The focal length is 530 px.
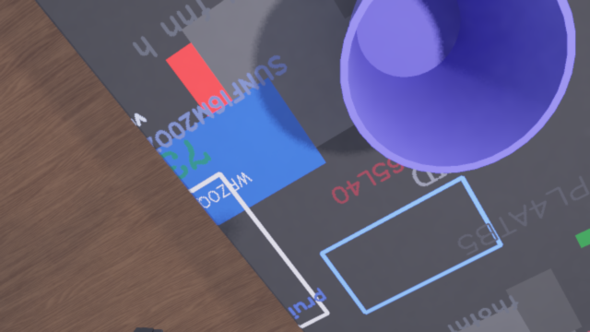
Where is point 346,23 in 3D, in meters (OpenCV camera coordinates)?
(0.029, -0.080, 0.300)

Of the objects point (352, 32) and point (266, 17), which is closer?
point (352, 32)

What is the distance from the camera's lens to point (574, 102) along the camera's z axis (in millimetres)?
318

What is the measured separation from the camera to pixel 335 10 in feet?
0.97

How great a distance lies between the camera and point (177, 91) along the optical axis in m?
0.32

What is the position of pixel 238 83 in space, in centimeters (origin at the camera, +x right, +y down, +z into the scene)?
(-3.4, -4.9, 31.4)

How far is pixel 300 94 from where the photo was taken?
0.32 metres

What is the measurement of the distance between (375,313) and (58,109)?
93.4 cm

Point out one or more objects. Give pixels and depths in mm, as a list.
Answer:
- cup [454, 77]: 284 mm

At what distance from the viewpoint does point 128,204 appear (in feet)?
3.92

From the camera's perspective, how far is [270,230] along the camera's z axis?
0.35 meters

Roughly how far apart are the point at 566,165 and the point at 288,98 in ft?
0.59

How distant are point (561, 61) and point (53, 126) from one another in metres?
1.10

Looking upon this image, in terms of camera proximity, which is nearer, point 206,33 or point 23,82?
point 206,33

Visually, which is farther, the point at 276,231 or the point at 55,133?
the point at 55,133

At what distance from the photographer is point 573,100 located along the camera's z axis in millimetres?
318

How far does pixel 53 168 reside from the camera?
3.800 feet

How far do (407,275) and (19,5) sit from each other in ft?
3.18
